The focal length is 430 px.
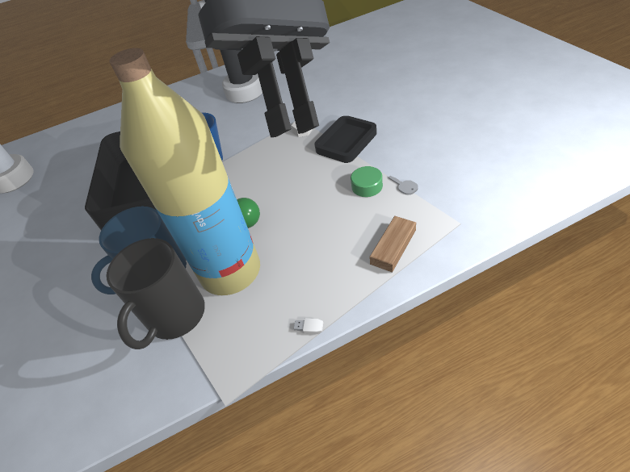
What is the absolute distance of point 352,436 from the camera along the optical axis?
1.042m

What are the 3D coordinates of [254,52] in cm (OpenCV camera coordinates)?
(-5.1, -15.4, 36.0)

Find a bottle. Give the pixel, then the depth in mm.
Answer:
(183, 177), 423 mm

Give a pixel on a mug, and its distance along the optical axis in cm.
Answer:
[159,301], 48.5 cm

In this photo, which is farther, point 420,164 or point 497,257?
point 420,164

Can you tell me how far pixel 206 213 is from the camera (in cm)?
46.5

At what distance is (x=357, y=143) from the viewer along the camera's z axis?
725 mm

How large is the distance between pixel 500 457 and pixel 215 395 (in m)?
0.785

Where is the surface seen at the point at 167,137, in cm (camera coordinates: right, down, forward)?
(-13.6, -9.1, 39.7)

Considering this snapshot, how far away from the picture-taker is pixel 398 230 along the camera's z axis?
1.909 feet

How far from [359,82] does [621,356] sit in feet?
3.075

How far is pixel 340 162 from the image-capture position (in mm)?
722

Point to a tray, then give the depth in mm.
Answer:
(346,139), 757 mm

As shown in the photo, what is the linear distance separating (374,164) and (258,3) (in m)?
0.399

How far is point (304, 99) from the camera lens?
38.8 cm

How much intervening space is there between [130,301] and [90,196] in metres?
0.269

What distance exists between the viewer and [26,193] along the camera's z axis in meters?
0.794

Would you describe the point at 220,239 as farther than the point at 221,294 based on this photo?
No

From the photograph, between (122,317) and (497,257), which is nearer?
(122,317)

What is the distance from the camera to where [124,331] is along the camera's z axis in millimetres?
467

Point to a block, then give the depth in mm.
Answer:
(392,244), 568 mm
